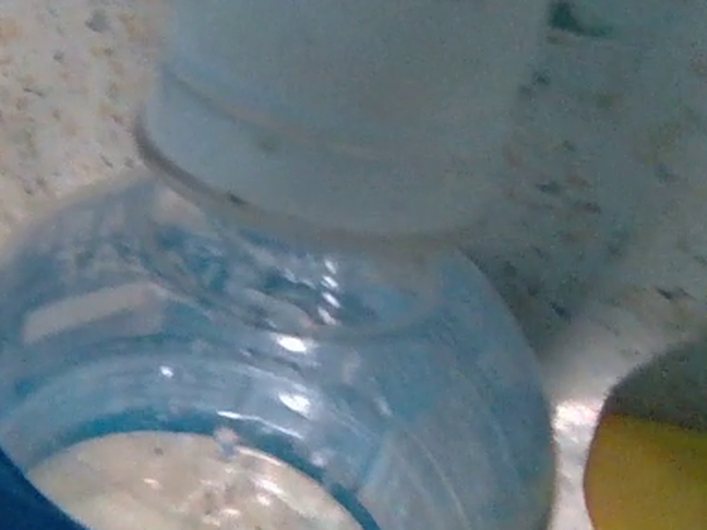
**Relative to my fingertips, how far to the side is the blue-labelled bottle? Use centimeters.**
left 0.3 cm

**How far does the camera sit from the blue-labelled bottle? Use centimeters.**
10.1 cm

